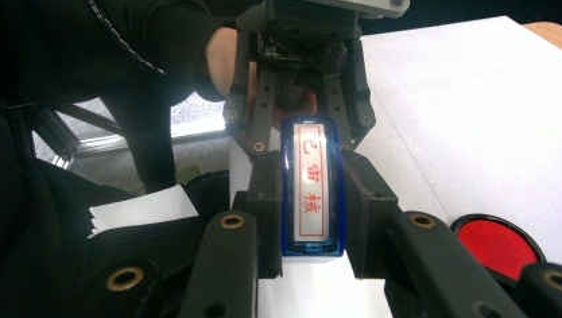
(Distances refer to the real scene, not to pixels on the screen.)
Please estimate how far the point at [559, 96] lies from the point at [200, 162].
about 45.7 inches
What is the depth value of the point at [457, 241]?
about 2.5 inches
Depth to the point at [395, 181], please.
about 11.6 inches
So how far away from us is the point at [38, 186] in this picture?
about 10.1 inches
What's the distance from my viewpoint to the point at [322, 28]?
about 5.4 inches
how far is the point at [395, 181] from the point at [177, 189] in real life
about 9.5 inches
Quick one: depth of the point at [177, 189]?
about 13.3 inches
